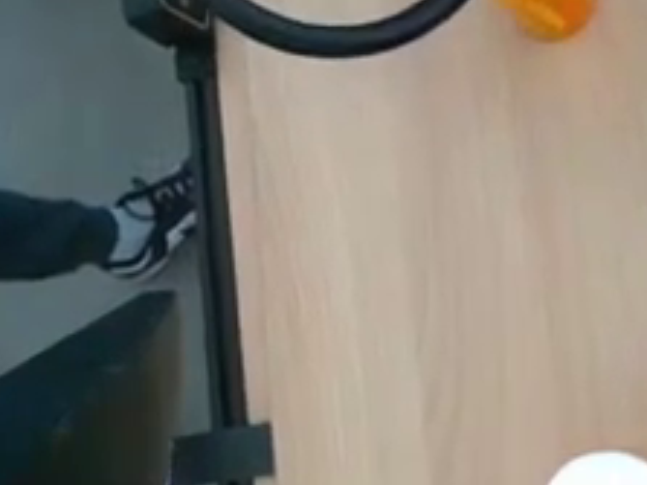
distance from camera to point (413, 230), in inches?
approximately 16.2 in
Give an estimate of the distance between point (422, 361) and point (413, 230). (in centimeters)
approximately 5.6 cm
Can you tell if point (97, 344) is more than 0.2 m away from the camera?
no
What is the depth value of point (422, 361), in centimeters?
approximately 40.2 cm
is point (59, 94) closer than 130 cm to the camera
no
